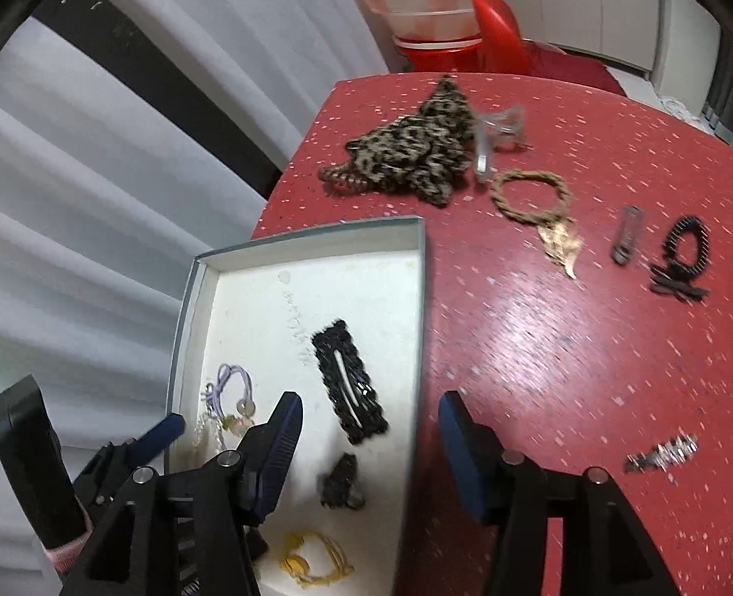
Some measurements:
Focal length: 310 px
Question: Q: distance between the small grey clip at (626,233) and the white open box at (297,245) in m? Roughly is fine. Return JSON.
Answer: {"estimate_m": 0.25}

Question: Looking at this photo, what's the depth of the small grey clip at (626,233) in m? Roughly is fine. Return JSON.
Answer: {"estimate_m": 0.16}

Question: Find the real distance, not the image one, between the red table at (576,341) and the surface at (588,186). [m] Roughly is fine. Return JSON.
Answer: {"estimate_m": 0.13}

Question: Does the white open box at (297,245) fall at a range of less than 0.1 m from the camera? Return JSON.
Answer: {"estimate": false}

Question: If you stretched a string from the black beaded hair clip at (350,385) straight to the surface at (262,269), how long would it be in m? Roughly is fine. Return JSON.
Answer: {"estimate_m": 0.14}

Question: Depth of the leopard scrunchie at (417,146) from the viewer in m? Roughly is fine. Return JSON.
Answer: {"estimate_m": 0.21}

